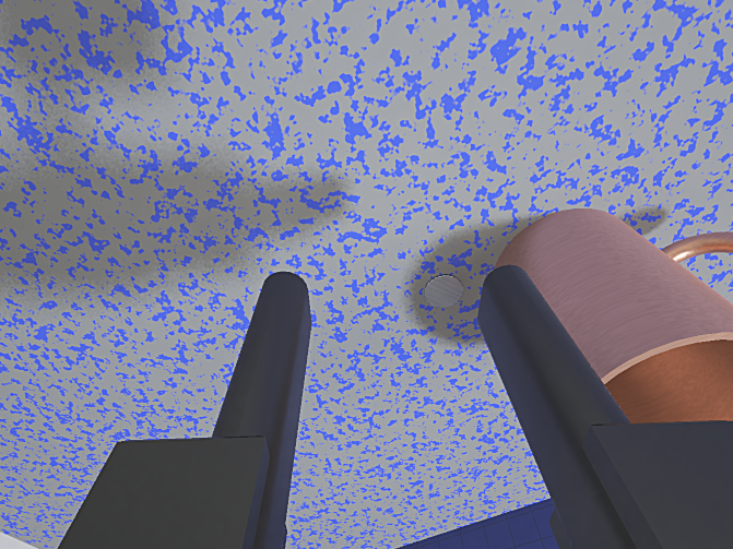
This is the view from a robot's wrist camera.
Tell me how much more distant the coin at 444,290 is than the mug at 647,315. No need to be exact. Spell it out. Four inches
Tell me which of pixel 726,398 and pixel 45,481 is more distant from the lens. Pixel 45,481
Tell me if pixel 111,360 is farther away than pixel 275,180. Yes
